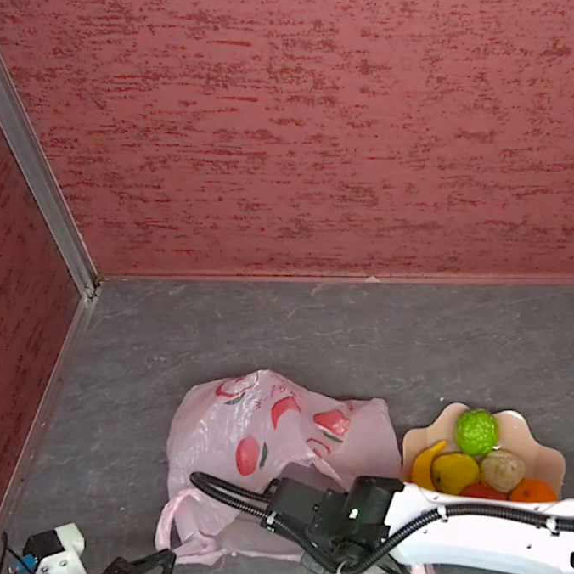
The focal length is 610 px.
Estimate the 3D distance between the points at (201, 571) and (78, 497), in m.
0.237
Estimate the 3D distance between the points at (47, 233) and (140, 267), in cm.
18.9
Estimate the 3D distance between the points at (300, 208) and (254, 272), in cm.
19.9
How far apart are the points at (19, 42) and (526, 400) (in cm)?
97.9
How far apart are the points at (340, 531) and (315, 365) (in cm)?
55.4
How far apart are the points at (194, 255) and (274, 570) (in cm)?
64.3
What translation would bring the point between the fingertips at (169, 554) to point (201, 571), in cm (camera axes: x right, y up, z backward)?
-1.1, -9.1, -18.7
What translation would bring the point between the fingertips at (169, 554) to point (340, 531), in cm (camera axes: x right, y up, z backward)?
19.4, 5.8, 10.3
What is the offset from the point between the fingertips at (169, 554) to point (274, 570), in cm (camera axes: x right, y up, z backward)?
9.3, -8.9, -18.9
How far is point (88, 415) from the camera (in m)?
1.037
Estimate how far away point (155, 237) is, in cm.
119.1
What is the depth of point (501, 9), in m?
0.857
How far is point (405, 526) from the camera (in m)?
0.554
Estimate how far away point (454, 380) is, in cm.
109.5
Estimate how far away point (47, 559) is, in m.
0.596
